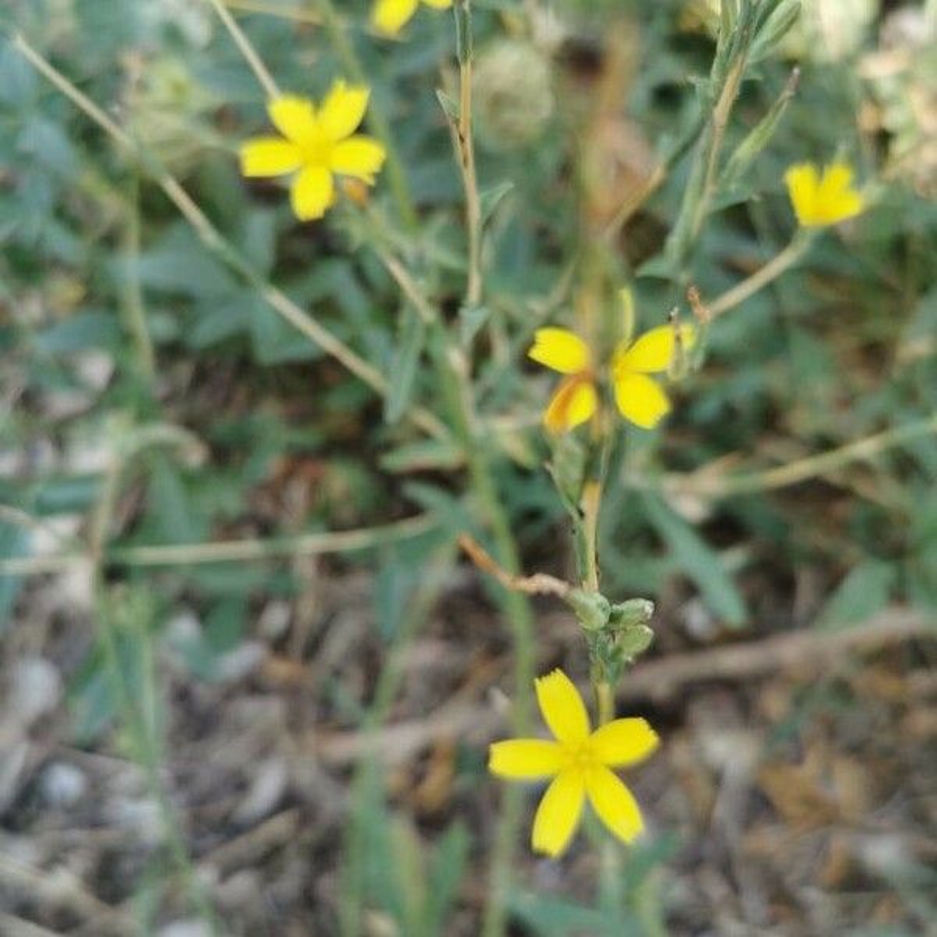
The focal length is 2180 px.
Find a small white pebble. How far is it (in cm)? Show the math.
Position in the image: (33, 689)
Edges: (24, 725), (42, 658)
Size in the image = sqrt((42 - 24)^2 + (725 - 658)^2) = 69 px
Physical size ≈ 1.0 cm
Depth = focal length * physical size / size in the image = 2180 * 1.0 / 69 = 31.6 cm
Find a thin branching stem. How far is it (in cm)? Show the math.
Position in the image: (227, 245)
Edges: (14, 39), (445, 436)
Size in the image = sqrt((445 - 14)^2 + (436 - 39)^2) = 586 px
Physical size ≈ 7.3 cm
Depth = focal length * physical size / size in the image = 2180 * 7.3 / 586 = 27.2 cm
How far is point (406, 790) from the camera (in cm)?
31.7
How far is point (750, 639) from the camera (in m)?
0.318
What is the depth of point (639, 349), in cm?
22.2
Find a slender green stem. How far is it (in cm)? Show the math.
Position in the image: (131, 703)
Edges: (113, 464), (216, 933)
Size in the image = sqrt((216 - 113)^2 + (933 - 464)^2) = 480 px
Physical size ≈ 6.2 cm
Depth = focal length * physical size / size in the image = 2180 * 6.2 / 480 = 28.2 cm
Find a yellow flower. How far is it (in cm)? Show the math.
Position in the image: (575, 765)
Edges: (548, 675), (620, 839)
Size in the image = sqrt((620 - 548)^2 + (839 - 675)^2) = 179 px
Physical size ≈ 1.8 cm
Depth = focal length * physical size / size in the image = 2180 * 1.8 / 179 = 21.9 cm
